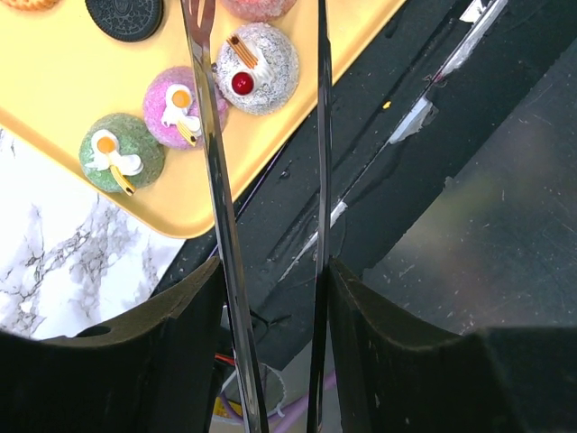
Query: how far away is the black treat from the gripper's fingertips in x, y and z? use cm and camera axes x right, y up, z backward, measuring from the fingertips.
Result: (-9.6, 14.4, -6.9)
